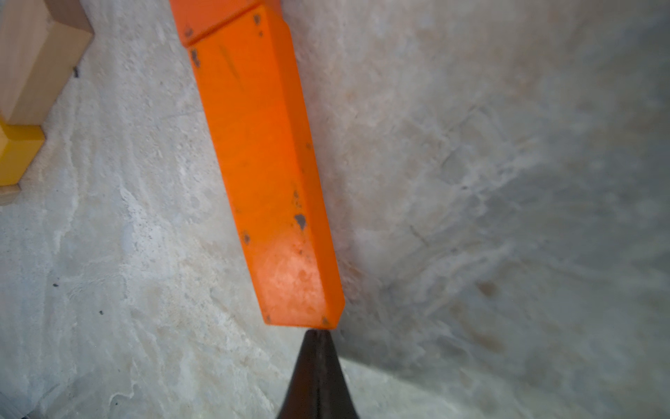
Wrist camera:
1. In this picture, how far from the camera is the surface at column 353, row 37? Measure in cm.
6.6
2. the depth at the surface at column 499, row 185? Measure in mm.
62
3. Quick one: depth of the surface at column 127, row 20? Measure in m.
0.093
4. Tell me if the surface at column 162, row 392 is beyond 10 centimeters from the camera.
yep
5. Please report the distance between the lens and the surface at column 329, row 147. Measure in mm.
76
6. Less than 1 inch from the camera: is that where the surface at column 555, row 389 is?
nope
